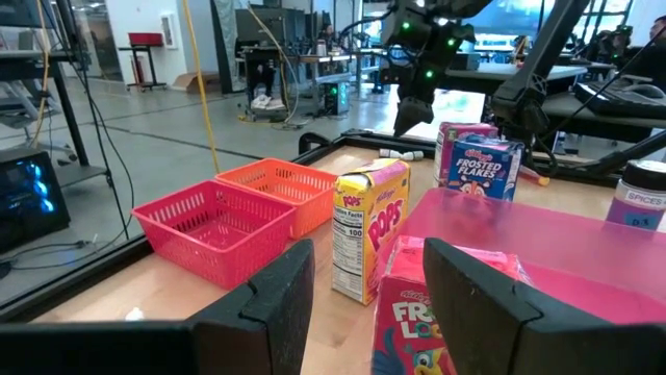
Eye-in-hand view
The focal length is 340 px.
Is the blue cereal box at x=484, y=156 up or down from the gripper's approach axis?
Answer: The gripper should go down.
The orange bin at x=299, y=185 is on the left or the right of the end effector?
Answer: Should be left.
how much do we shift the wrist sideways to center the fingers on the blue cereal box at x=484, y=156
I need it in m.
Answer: 0.162 m to the right or so.
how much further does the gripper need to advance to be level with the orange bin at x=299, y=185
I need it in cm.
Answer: Around 38.2 cm to go.
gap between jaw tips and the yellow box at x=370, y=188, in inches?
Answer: 6.6 in in a straight line.
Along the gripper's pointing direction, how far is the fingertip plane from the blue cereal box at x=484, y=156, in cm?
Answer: Around 28.7 cm forward.
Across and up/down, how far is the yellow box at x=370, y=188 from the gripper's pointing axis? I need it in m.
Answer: Move the gripper 0.018 m to the right and 0.036 m down.
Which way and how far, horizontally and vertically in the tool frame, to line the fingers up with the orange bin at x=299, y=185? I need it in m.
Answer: The in-plane displacement from the gripper axis to the orange bin at x=299, y=185 amounts to 0.067 m to the left and 0.110 m down.
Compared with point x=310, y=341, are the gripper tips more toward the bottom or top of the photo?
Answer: The gripper tips are nearer the top of the photo than point x=310, y=341.
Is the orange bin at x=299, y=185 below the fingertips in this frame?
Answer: No.
